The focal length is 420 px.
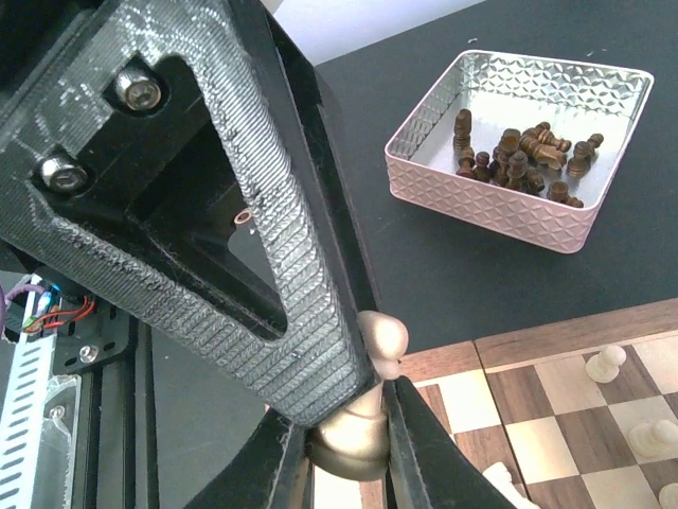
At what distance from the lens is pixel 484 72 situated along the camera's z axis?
43.3cm

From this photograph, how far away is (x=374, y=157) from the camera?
1.418 ft

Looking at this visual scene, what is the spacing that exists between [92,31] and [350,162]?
14.94 inches

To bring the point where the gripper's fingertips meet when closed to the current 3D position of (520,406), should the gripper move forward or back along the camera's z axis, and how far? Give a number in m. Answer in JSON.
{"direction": "forward", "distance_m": 0.145}

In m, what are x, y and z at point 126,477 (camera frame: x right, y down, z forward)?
(-0.146, 0.156, 0.289)

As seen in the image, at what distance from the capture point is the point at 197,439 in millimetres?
295

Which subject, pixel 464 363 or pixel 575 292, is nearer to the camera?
pixel 464 363

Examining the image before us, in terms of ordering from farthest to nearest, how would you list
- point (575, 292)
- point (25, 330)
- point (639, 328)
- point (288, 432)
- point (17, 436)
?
point (25, 330), point (17, 436), point (575, 292), point (639, 328), point (288, 432)

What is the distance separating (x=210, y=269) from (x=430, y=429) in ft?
0.18

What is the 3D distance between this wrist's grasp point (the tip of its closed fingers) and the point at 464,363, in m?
0.19

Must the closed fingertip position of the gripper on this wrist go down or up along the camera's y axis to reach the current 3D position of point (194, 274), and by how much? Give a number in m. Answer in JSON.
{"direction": "up", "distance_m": 0.030}

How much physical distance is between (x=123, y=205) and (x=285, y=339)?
1.86 inches

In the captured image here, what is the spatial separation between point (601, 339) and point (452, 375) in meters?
0.09

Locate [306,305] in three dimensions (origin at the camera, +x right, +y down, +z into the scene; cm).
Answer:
(-0.4, 0.8, 6.5)

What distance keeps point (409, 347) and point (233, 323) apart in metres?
0.25

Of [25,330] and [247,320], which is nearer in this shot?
[247,320]

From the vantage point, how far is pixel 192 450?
292mm

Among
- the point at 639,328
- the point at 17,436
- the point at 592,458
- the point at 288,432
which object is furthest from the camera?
the point at 17,436

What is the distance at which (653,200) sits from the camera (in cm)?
32.9

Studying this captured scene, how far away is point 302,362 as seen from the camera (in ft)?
0.21

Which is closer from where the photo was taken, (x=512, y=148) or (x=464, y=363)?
(x=464, y=363)

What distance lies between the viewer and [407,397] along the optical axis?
0.08 meters

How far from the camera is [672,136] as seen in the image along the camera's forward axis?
36.4cm

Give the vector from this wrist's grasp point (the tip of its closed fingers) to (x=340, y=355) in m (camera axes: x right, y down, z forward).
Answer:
(-0.002, -0.018, -0.032)

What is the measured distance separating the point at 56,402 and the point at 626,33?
68.6 centimetres

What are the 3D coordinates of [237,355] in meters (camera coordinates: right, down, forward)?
(-0.016, 0.017, 0.069)

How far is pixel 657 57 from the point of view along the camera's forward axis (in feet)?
1.41
